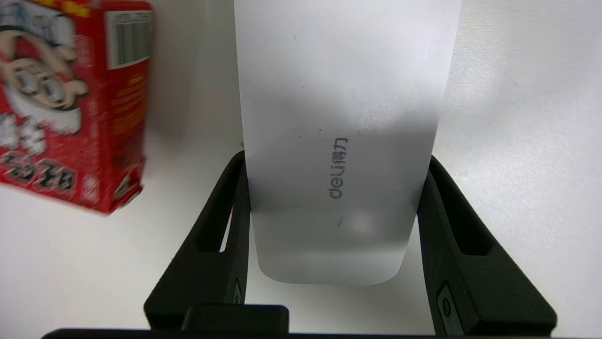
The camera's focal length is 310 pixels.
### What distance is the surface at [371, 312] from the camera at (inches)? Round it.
It's 8 inches away.

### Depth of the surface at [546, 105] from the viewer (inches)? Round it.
Close to 6 inches.

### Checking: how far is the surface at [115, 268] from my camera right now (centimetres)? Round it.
Close to 20 centimetres.

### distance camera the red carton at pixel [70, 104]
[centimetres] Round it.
Looks like 11 centimetres.

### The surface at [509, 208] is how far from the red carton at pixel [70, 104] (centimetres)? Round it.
Best guess: 21 centimetres.

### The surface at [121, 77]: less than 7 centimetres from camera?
no

